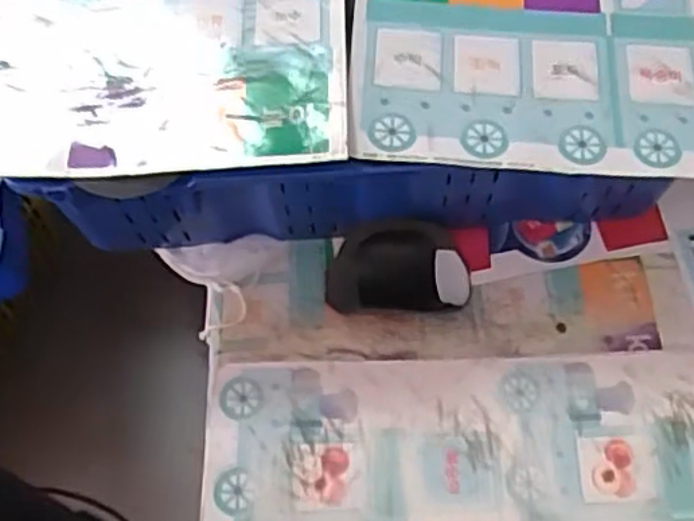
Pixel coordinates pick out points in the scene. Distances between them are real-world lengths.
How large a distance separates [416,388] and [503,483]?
0.118 m

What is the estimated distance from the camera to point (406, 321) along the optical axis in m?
0.780

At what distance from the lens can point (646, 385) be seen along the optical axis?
733 millimetres

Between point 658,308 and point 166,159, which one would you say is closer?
point 166,159

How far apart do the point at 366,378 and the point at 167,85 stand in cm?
31.9

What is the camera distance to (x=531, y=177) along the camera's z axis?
0.693 metres

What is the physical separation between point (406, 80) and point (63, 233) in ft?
2.650

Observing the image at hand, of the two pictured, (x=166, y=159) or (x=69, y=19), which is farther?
(x=69, y=19)

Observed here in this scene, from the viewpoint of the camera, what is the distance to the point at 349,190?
0.695m

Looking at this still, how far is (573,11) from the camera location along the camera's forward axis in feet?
2.442

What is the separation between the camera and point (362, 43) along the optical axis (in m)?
0.727

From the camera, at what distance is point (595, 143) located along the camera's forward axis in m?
0.675

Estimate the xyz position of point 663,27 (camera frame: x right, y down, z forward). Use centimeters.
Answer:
(29.8, -21.9, 72.9)

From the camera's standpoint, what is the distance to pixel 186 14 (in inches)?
29.39

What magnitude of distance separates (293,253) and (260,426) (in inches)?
7.10

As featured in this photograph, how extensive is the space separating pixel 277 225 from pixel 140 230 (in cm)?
13.2

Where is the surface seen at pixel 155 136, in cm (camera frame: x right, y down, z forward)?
(-15.8, -10.3, 67.8)

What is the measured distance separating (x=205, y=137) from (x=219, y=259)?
0.568 ft

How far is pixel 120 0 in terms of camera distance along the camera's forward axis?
75.3 cm

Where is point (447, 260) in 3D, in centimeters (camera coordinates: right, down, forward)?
(10.1, 0.0, 78.4)
